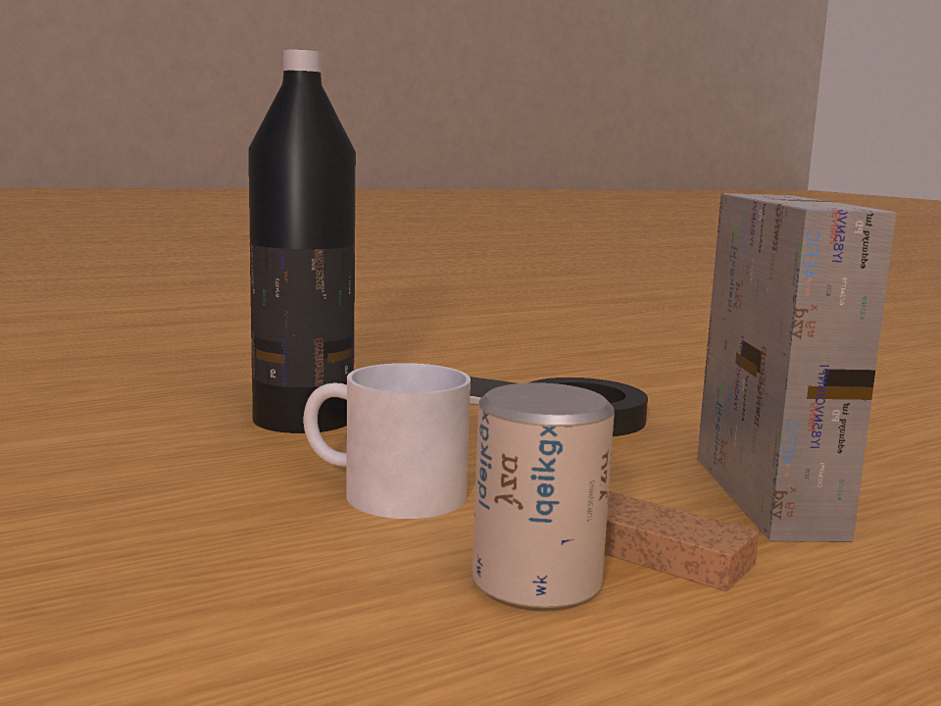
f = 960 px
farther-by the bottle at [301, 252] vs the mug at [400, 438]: 15 centimeters
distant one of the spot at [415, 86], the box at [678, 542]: the spot at [415, 86]
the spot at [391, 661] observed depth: 46 centimeters
